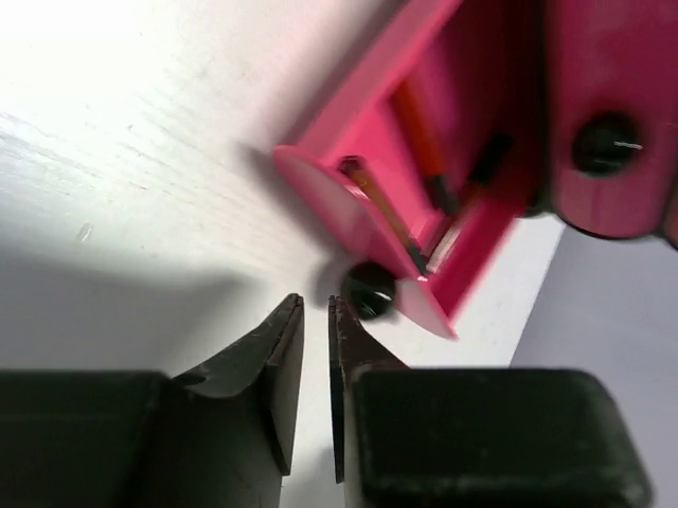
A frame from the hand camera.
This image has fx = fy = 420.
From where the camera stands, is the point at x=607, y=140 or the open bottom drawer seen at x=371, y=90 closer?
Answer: The open bottom drawer seen at x=371, y=90.
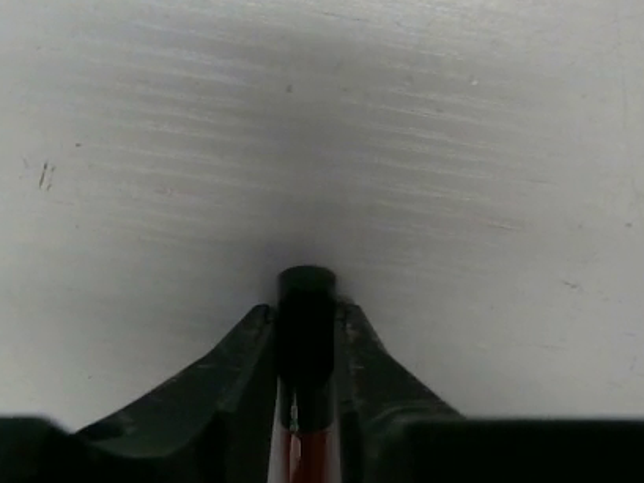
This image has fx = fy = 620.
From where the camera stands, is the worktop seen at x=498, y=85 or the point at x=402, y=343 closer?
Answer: The worktop seen at x=498, y=85.
